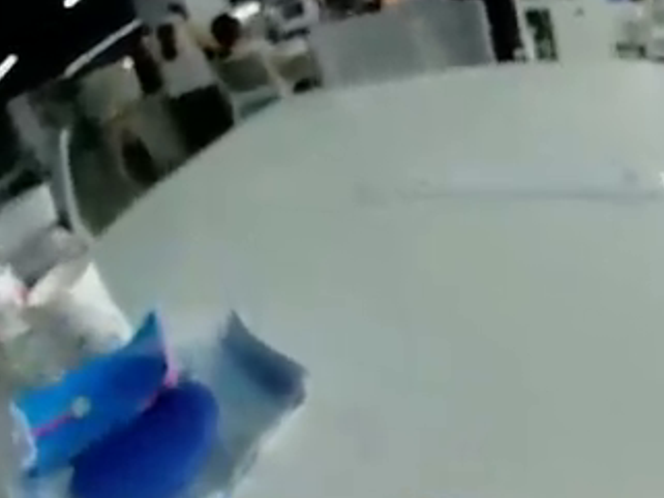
point (29,350) distance from viewpoint	30.2 cm
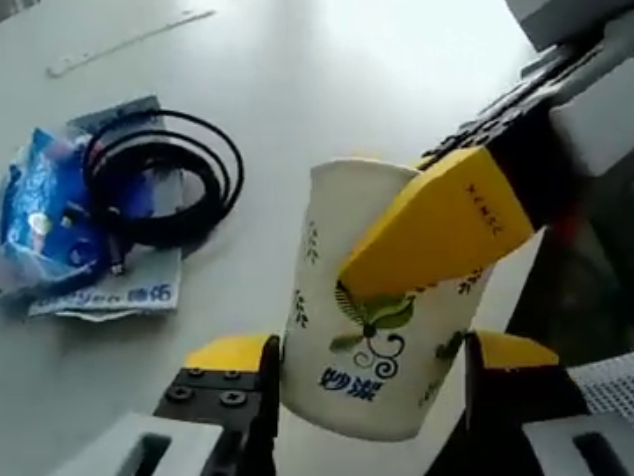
point (369,164) distance from viewpoint	9.4 cm
